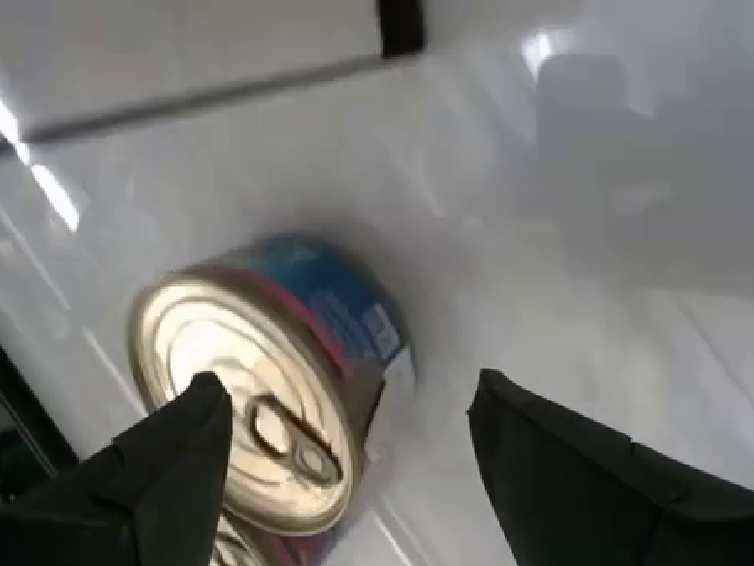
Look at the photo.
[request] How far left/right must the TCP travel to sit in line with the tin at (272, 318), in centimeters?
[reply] 1.7 to the left
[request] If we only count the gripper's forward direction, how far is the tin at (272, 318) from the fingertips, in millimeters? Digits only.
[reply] 29
